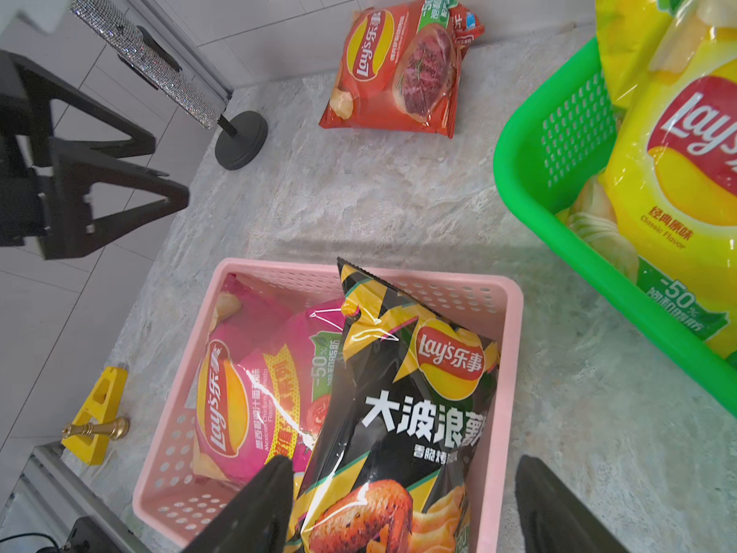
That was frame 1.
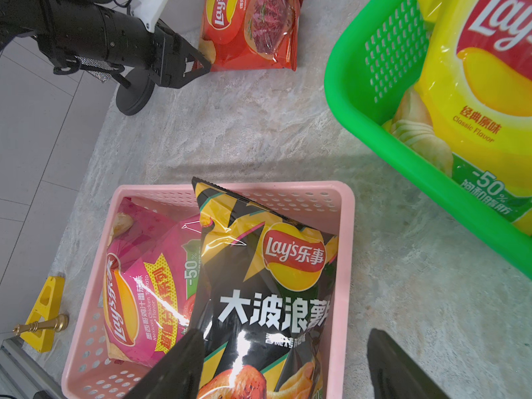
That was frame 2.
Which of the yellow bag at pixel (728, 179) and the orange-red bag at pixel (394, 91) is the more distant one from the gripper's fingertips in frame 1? orange-red bag
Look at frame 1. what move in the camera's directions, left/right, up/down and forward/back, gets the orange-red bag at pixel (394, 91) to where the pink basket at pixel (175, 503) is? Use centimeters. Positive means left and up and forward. [22.7, -43.6, -5.6]
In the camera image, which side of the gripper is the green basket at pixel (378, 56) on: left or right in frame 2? right
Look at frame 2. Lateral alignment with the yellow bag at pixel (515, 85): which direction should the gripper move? right
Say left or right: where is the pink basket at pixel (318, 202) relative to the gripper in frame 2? right
